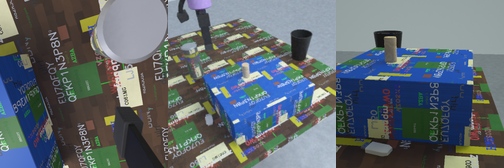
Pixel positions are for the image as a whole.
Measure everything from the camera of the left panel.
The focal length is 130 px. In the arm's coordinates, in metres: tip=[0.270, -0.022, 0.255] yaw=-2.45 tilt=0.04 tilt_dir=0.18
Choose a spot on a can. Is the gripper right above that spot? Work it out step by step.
Can: at (130, 29)
Where the gripper would land: (73, 76)
Error right in the picture ≈ 0.054 m
Error up in the picture ≈ 0.063 m
Picture right, in the arm's axes = (cos(yaw), sin(yaw)) = (cos(-2.45), sin(-2.45)) = (-0.770, -0.638)
Picture up, in the arm's axes = (-sin(yaw), cos(yaw)) = (0.638, -0.770)
Move = error right × picture right + error up × picture up = 0.054 × (-0.770, -0.638) + 0.063 × (0.638, -0.770) = (-0.001, -0.083) m
Target = tip + move = (0.270, -0.022) + (-0.001, -0.083) = (0.269, -0.105) m
Distance to move = √((-0.001)² + (-0.083)²) = 0.083 m
Lined up (within 0.02 m)? 0.083 ≥ 0.02, so no
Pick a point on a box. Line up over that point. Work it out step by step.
Box: at (12, 115)
Where the gripper would land: (73, 76)
Error right in the picture ≈ -0.069 m
Error up in the picture ≈ -0.032 m
Picture right, in the arm's axes = (cos(yaw), sin(yaw)) = (cos(-2.45), sin(-2.45)) = (-0.770, -0.638)
Picture up, in the arm's axes = (-sin(yaw), cos(yaw)) = (0.638, -0.770)
Move = error right × picture right + error up × picture up = -0.069 × (-0.770, -0.638) + (-0.032) × (0.638, -0.770) = (0.033, 0.069) m
Target = tip + move = (0.270, -0.022) + (0.033, 0.069) = (0.303, 0.047) m
Distance to move = √(0.033² + 0.069²) = 0.076 m
Already lined up (within 0.02 m)? 0.076 ≥ 0.02, so no
